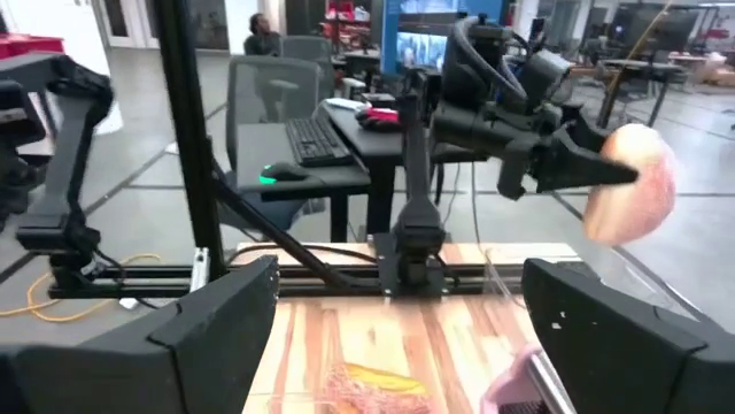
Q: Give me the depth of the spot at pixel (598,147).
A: 14.6 in.
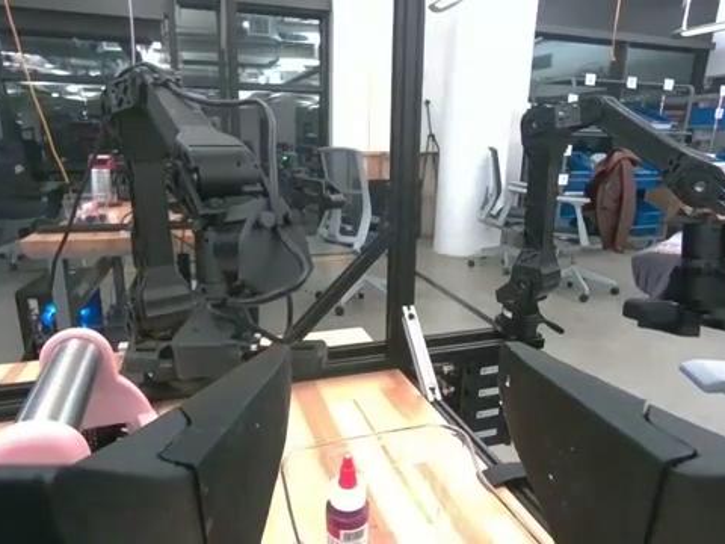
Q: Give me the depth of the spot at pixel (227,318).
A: 16.6 in.
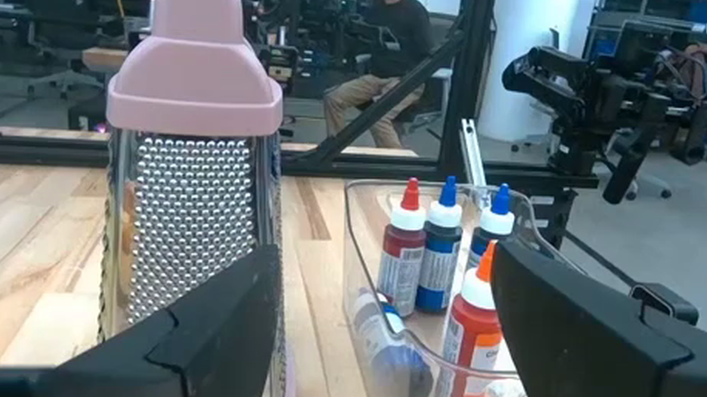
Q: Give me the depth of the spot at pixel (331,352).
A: 15.3 in.
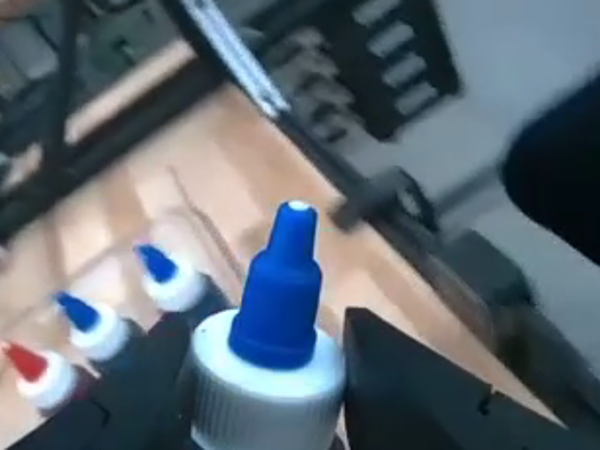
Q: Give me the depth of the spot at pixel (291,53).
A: 26.3 in.
